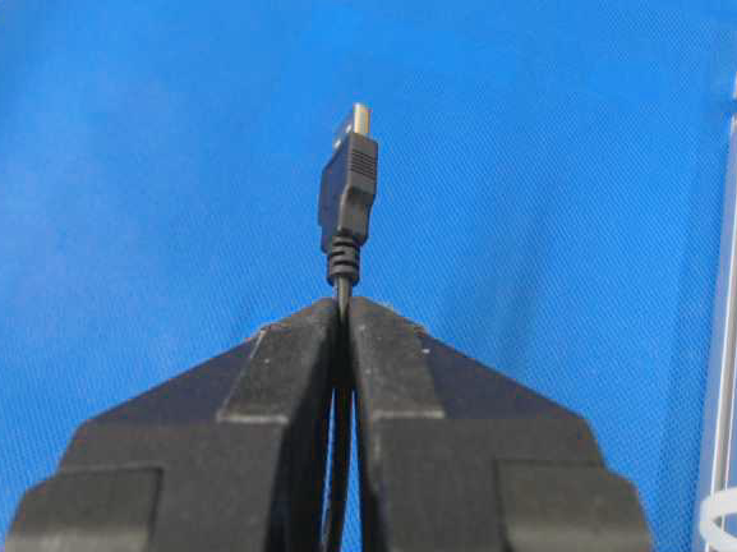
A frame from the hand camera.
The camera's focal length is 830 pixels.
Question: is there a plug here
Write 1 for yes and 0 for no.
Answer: 1

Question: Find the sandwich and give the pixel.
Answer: Sandwich not visible.

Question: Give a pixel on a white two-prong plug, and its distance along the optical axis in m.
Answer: No white two-prong plug in this image.

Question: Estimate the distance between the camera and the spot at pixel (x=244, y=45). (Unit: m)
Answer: 0.278

